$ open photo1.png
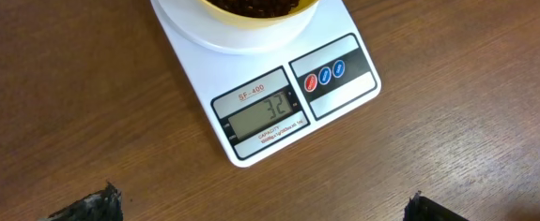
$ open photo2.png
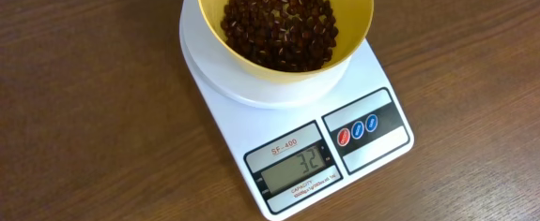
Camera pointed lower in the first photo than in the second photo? yes
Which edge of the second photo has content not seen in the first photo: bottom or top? top
